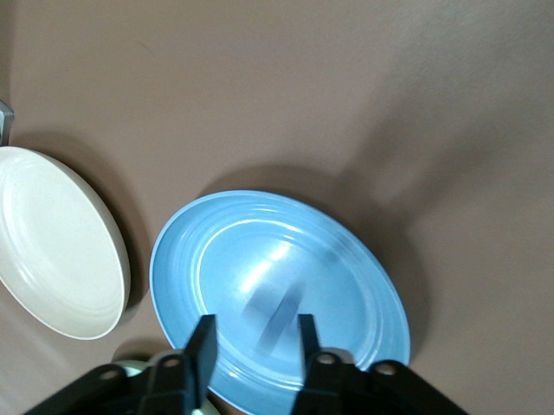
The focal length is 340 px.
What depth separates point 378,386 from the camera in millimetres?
102

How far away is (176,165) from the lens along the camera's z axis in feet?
0.833

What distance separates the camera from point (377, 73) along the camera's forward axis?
0.595ft

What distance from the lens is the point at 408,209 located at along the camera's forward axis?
0.655 ft

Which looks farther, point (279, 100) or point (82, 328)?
point (82, 328)

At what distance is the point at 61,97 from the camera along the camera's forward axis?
0.899 feet

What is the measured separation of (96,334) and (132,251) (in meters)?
0.097

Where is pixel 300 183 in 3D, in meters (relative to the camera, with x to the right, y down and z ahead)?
(0.014, -0.016, 0.220)

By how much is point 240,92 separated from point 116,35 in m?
0.104

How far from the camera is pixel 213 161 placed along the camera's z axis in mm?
240

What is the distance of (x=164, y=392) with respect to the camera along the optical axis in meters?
0.094

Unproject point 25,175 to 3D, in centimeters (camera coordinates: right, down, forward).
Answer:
(-24.2, -3.1, 31.7)

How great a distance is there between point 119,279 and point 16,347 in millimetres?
297

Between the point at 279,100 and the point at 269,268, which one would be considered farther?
the point at 269,268

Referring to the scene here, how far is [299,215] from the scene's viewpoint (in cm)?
21.4

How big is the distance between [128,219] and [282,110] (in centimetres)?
17.4

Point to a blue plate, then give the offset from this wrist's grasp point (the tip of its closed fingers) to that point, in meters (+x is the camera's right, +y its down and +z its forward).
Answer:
(274, 316), offset (0.008, 0.022, 0.090)

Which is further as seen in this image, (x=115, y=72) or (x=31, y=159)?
(x=31, y=159)
